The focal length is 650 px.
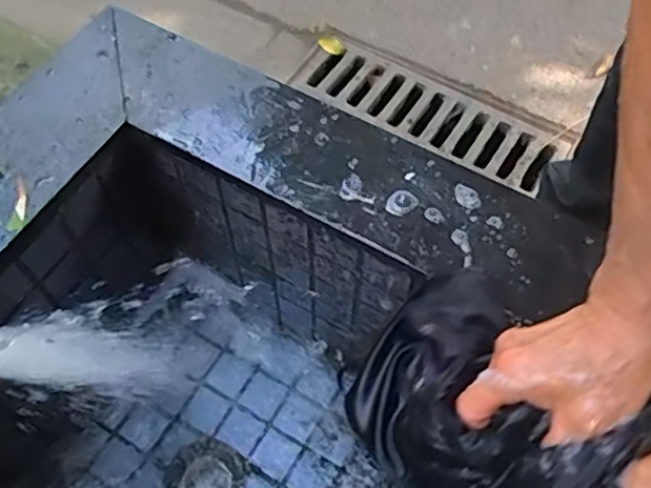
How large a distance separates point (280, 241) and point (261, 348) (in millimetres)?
225

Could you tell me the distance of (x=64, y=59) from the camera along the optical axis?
61.7 cm

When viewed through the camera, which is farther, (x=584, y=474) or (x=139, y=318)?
(x=139, y=318)

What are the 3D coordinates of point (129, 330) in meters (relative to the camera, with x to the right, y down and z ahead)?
(-0.236, 0.105, 0.784)

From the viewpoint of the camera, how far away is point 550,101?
46.90 inches

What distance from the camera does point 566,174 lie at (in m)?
0.90

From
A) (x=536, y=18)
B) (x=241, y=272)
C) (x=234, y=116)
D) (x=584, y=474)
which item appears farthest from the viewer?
(x=536, y=18)

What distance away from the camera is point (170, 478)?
73.7cm

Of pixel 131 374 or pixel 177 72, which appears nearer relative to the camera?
pixel 177 72

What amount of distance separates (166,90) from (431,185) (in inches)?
10.15

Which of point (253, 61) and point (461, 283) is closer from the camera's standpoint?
point (461, 283)

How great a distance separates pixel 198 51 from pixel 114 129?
11.4 cm

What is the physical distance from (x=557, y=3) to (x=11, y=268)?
1.20m

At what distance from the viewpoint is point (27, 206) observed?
1.756 feet

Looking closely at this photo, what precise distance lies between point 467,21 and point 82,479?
106.8 centimetres

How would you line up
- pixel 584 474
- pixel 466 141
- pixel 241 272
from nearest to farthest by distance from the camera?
pixel 584 474 → pixel 241 272 → pixel 466 141

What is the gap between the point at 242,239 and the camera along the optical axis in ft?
2.18

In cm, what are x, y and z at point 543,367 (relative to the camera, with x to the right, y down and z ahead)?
(12.4, 7.1, 37.2)

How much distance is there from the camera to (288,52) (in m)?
1.24

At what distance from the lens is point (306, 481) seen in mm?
734

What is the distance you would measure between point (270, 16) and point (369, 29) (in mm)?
198

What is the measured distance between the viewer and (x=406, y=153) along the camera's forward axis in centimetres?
56.0

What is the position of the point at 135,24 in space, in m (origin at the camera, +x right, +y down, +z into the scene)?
(-0.187, -0.215, 0.638)
